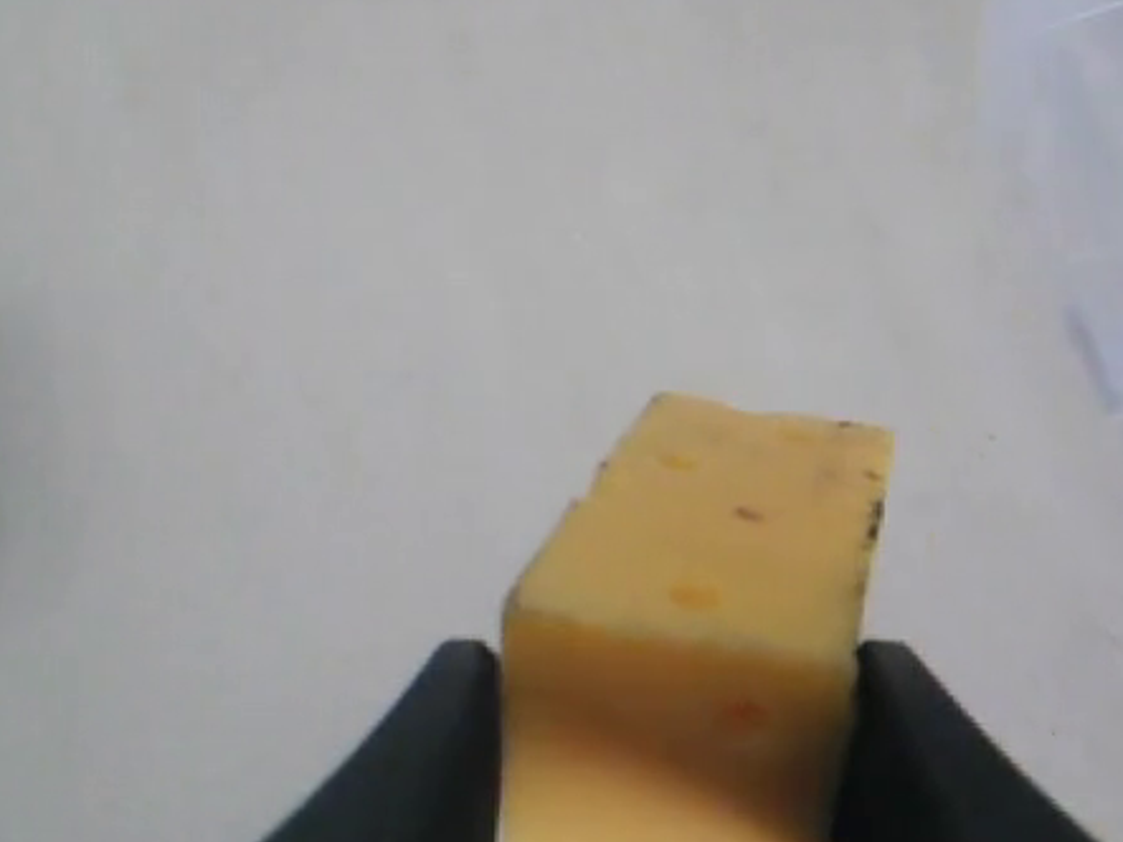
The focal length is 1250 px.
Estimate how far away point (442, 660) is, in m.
0.110
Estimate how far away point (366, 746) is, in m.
0.094
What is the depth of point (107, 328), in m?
0.445
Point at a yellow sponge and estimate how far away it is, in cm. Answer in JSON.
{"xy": [708, 569], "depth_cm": 11.9}
